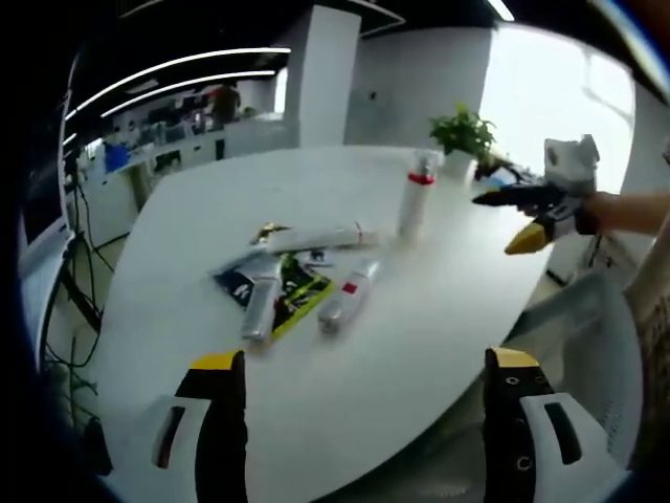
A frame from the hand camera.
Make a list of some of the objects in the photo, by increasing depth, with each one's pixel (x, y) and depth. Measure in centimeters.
clear plastic bottle: [344, 303], 24.3 cm
green potted plant: [465, 131], 82.1 cm

